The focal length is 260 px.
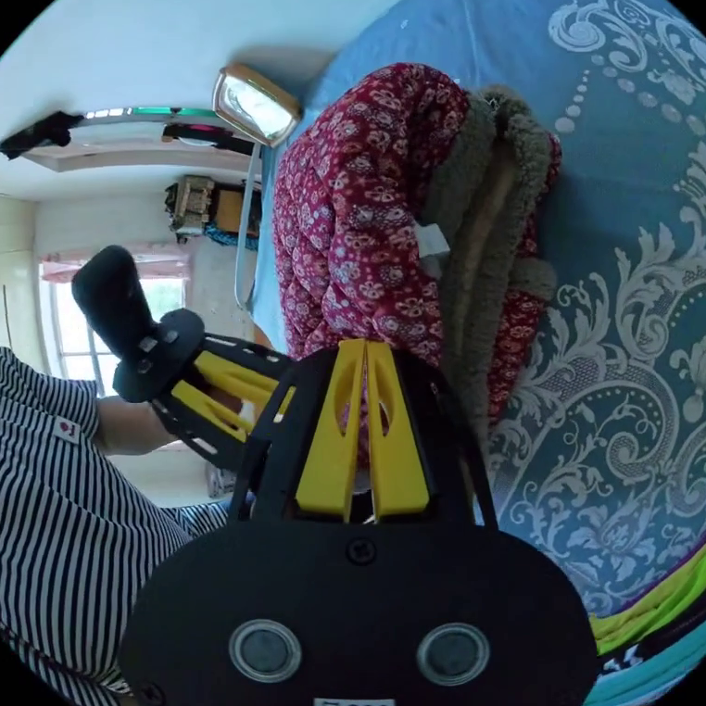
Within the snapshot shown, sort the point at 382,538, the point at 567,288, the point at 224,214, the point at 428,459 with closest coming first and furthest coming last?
1. the point at 382,538
2. the point at 428,459
3. the point at 567,288
4. the point at 224,214

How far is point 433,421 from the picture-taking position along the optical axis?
7.9 cm

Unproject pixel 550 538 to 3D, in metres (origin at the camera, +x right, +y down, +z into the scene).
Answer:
(0.178, 0.169, 0.157)

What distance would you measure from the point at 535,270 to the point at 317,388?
0.563ft

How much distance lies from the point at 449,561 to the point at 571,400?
0.192m

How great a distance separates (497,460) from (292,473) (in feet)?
0.750

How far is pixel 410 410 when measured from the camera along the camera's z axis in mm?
83

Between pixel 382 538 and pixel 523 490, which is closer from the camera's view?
pixel 382 538

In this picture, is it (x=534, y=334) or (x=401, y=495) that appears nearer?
(x=401, y=495)

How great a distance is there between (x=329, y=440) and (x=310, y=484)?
0.048ft

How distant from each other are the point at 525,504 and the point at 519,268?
20.8 cm

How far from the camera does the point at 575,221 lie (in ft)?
0.463

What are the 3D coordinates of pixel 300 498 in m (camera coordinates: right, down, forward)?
(-0.014, 0.037, 0.060)

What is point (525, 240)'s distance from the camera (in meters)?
0.155

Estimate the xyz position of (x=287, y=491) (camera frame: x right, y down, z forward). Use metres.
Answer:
(-0.017, 0.036, 0.061)

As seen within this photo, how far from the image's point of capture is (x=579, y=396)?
0.153 metres

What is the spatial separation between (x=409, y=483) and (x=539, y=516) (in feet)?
0.721

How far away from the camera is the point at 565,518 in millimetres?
150

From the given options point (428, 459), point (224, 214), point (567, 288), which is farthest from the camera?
point (224, 214)

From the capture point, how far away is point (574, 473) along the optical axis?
0.151 m

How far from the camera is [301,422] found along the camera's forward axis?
0.258ft

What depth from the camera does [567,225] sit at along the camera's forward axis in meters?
0.148

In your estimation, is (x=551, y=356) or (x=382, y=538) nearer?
(x=382, y=538)
